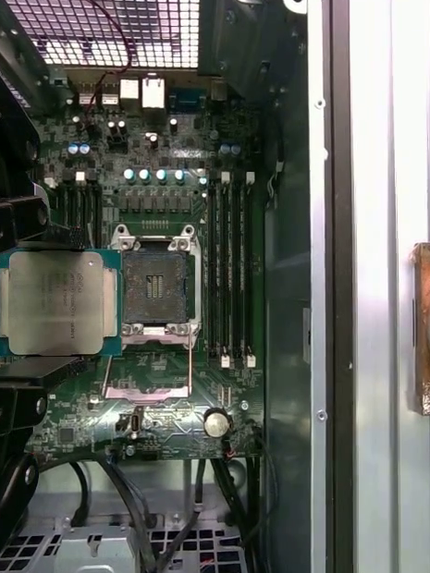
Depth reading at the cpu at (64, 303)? Its depth is about 0.150 meters.
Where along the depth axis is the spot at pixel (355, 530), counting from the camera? 0.325 meters, roughly.
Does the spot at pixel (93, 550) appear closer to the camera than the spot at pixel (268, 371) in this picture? yep
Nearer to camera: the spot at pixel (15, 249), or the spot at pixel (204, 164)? The spot at pixel (15, 249), I think.
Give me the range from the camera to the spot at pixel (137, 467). 0.315 meters from the camera.
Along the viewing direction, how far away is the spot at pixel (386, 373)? Somewhere near 0.331 meters.
